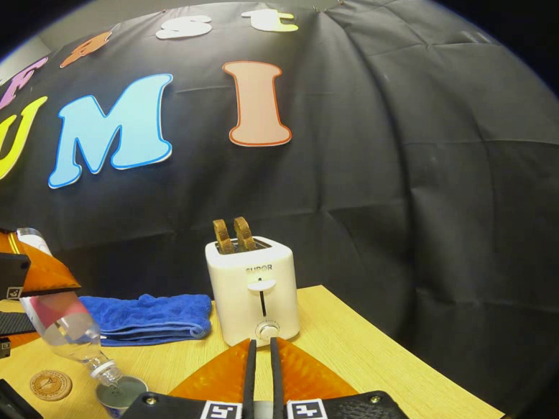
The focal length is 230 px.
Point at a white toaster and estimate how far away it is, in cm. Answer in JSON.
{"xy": [254, 288], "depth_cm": 30.2}
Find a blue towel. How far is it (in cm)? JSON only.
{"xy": [149, 320], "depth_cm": 37.7}
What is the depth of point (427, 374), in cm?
18.0
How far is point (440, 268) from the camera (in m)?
0.367
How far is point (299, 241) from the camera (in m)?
0.583
